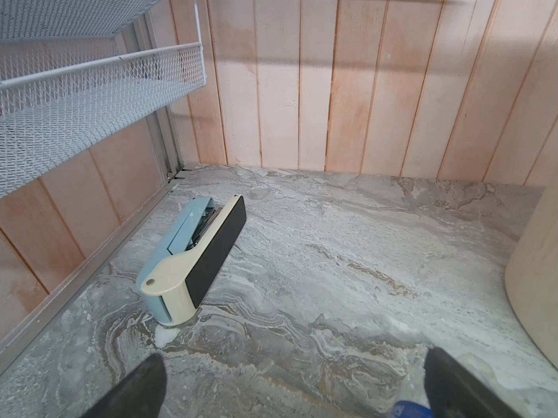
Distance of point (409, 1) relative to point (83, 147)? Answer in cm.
About 41.3 cm

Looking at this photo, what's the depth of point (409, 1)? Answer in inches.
About 13.8 in

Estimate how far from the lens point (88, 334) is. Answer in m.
About 0.232 m

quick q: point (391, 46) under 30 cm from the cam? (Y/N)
N

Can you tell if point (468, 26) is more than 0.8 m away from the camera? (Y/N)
N

